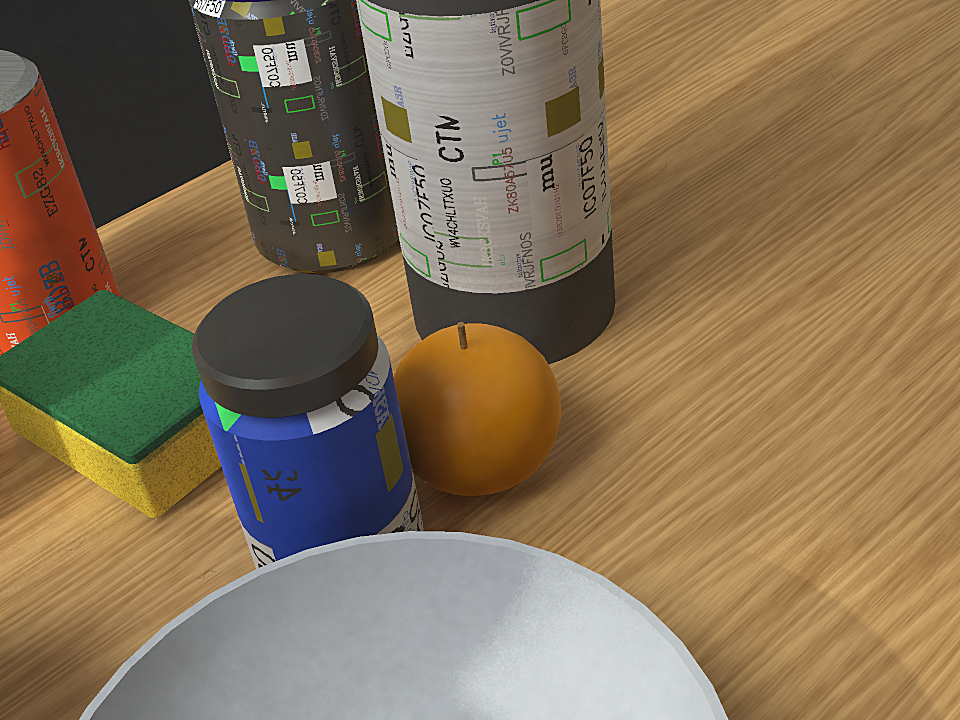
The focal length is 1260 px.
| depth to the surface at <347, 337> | 37.4 cm |
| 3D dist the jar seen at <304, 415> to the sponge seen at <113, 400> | 13.1 cm |
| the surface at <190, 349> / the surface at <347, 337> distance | 13.8 cm |
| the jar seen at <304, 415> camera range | 37.3 cm |
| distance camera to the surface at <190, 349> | 49.1 cm |
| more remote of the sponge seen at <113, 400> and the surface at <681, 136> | the surface at <681, 136> |
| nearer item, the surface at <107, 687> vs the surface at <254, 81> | the surface at <107, 687> |
